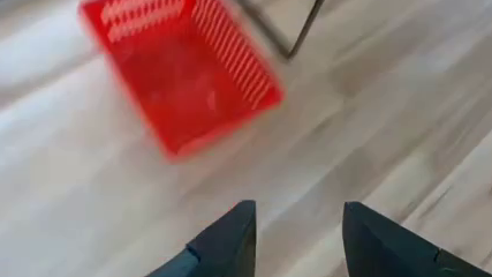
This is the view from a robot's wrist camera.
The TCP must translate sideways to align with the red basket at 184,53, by four inches left.
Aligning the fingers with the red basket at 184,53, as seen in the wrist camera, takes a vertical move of one inch up.
